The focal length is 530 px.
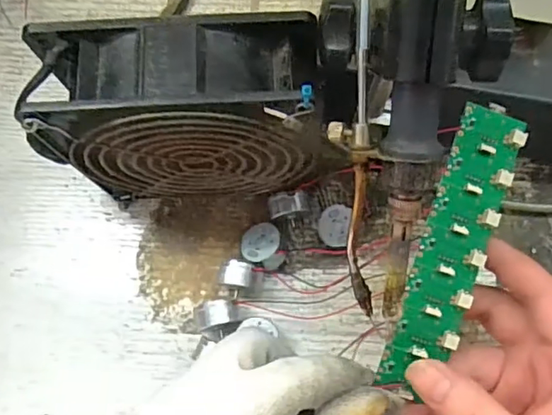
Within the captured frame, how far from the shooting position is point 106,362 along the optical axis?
300 mm

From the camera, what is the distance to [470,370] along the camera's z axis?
253 mm

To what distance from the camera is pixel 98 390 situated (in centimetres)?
29.5

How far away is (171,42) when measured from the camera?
0.215 meters

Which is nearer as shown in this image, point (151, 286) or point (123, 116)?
point (123, 116)

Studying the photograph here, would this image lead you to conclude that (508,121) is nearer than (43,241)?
Yes

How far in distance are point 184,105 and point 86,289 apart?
5.90 inches

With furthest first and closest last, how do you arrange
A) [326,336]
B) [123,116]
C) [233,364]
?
[326,336] > [233,364] > [123,116]

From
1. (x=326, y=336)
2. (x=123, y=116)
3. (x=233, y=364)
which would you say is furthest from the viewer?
(x=326, y=336)

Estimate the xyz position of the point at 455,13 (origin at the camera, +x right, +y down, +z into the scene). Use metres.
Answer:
(0.060, -0.065, 0.175)

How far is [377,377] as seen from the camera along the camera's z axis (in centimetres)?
24.4

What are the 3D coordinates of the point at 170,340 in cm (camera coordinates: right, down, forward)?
(-5.8, 7.4, 30.1)

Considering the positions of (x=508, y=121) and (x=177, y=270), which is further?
(x=177, y=270)

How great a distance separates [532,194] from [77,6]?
31.8cm

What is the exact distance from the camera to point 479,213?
0.245 m

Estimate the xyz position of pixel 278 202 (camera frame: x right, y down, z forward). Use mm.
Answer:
(2, -3, 300)

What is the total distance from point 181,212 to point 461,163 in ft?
0.536

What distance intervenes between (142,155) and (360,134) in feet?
0.348

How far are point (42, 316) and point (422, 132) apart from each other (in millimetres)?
236

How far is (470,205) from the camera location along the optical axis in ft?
0.802

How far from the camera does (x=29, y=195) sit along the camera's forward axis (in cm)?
32.6

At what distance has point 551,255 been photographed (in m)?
0.304

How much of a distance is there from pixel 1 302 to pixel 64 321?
1.47 inches
